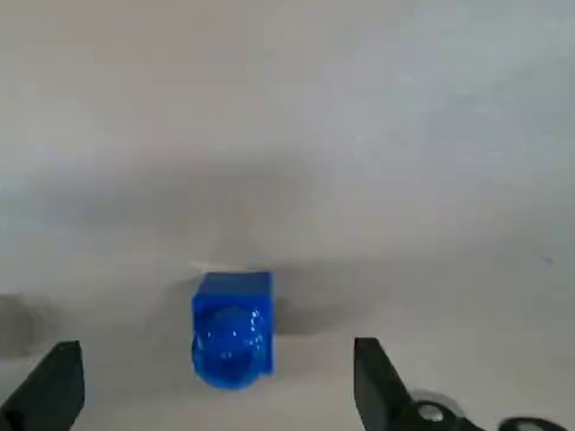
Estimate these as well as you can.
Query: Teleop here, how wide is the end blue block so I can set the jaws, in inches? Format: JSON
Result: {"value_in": 1.3}
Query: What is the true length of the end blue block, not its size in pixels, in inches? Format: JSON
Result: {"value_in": 2.0}
